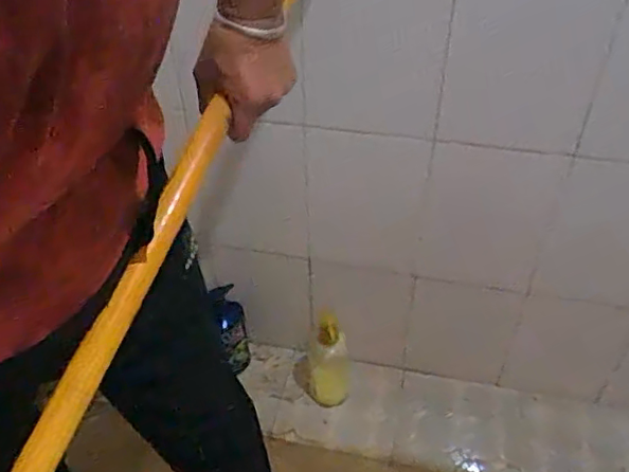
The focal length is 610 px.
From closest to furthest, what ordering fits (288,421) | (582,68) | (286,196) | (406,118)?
1. (582,68)
2. (406,118)
3. (286,196)
4. (288,421)

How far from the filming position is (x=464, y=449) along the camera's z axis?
1.262 metres

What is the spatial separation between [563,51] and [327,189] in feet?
1.543

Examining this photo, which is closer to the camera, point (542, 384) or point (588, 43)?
point (588, 43)

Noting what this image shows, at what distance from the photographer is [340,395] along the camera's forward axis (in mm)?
1294

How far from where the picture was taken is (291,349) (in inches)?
52.29

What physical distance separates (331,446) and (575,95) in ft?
2.717

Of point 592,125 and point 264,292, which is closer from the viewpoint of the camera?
point 592,125

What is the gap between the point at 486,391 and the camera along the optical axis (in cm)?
135.2

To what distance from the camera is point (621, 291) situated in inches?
44.53

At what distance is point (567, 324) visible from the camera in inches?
54.34

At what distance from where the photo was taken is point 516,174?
1.104 meters

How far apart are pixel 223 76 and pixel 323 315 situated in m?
0.722

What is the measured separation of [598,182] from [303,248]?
57.2 cm

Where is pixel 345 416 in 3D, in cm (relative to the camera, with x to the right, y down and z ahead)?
(6.6, 38.0, 129.0)

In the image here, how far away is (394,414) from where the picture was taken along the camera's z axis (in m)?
1.294

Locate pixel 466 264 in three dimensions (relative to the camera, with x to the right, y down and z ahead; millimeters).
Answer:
(284, 53, 1147)

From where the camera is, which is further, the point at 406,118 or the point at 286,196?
the point at 286,196

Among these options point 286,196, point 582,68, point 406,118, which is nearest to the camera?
point 582,68

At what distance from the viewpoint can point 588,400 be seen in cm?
137.1

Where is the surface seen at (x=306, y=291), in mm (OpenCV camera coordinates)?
(-16, 114, 1258)

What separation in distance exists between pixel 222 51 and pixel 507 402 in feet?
3.554

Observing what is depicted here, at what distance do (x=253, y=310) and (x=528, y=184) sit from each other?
2.025ft
